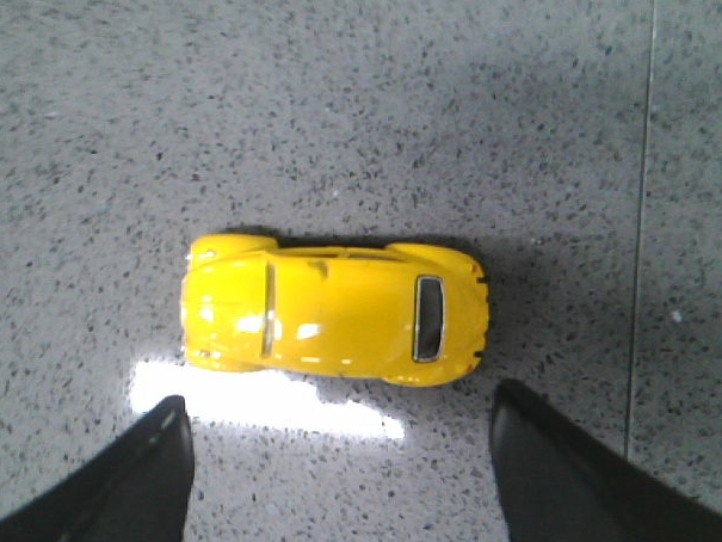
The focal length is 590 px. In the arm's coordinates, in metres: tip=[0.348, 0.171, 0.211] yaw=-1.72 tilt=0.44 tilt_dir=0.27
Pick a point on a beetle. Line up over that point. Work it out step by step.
Beetle: at (334, 325)
Where the gripper would land: (391, 382)
Offset right in the image ≈ -0.016 m
Offset up in the image ≈ 0.019 m
Image right, in the arm's axes = (cos(yaw), sin(yaw)) = (cos(-1.72), sin(-1.72)) = (-0.149, -0.989)
Image up, in the arm's axes = (-sin(yaw), cos(yaw)) = (0.989, -0.149)
Move = offset right · image right + offset up · image up = -0.016 · (-0.149, -0.989) + 0.019 · (0.989, -0.149) = (0.021, 0.013) m
Target = tip + move = (0.348, 0.171) + (0.021, 0.013) = (0.369, 0.184) m
Length of the move = √(0.021² + 0.013²) = 0.025 m
Lined up to begin with (within 0.02 m)? 0.025 ≥ 0.02, so no
